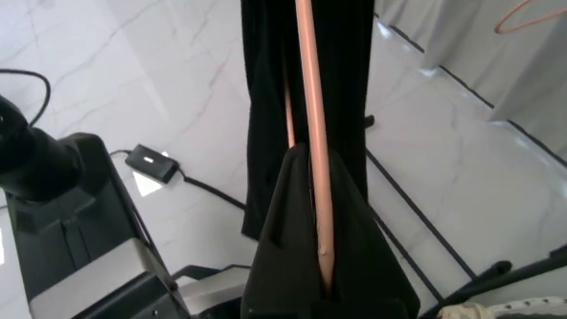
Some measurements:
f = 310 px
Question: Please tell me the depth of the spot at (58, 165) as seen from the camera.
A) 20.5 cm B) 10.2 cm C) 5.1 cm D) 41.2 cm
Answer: D

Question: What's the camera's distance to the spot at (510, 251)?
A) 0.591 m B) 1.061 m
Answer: B

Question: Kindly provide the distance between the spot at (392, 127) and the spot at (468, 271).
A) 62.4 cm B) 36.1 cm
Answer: A

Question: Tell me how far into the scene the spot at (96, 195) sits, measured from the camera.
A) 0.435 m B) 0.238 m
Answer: A

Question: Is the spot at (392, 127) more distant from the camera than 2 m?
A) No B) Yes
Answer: A

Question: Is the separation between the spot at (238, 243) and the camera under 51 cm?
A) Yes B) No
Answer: B

